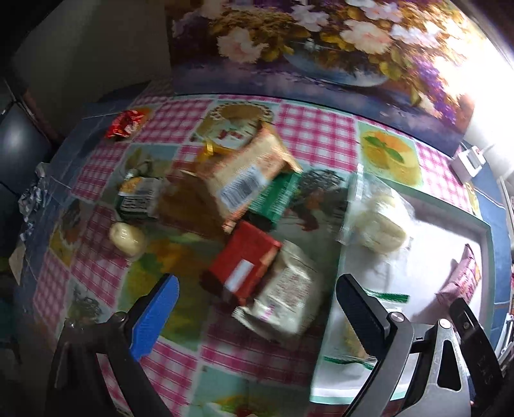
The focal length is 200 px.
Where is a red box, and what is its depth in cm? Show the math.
Position in the image: (244, 273)
Opposite edges: (220, 297), (261, 230)
Apparent span = sqrt((261 - 220)**2 + (297 - 230)**2) = 79 px
Actual span ~ 7.0 cm
Depth = focal length * actual span / apparent span = 200 * 7.0 / 79 = 17.7 cm
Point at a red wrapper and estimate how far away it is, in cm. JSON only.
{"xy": [125, 127], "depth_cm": 27.3}
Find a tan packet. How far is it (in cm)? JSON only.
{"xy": [244, 173], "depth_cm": 15.7}
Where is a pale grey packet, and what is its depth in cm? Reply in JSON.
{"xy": [283, 298], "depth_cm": 15.4}
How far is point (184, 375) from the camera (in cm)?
14.5
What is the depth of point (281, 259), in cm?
17.0
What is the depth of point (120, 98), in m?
0.390
